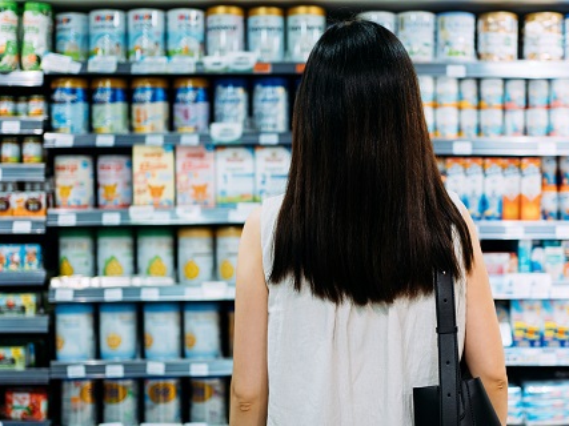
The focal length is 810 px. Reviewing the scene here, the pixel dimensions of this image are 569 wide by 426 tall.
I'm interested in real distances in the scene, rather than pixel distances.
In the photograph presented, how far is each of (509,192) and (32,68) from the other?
6.98ft

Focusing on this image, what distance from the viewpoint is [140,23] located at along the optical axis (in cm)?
354

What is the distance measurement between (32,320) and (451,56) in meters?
2.12

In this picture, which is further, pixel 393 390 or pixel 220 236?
pixel 220 236

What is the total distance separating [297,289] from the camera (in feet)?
4.96

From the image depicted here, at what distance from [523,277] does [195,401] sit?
1536mm

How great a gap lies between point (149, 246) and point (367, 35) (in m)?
2.28

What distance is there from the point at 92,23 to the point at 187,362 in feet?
4.97

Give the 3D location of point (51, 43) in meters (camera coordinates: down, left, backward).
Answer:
(-0.76, 1.03, -3.73)

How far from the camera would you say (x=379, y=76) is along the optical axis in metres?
1.44

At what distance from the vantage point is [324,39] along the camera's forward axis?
1.52 metres

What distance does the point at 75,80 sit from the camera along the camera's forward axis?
358 centimetres

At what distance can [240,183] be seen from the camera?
140 inches

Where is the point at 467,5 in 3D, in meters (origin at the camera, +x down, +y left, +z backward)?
(-0.93, -0.82, -3.57)

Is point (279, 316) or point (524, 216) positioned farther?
point (524, 216)

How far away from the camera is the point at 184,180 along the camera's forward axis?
141 inches

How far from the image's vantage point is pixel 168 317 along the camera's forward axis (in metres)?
3.57

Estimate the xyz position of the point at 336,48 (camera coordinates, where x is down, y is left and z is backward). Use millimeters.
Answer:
(-302, -95, -1476)

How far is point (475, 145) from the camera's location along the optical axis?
3350mm

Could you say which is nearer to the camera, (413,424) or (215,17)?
(413,424)

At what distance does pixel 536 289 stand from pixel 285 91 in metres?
1.38
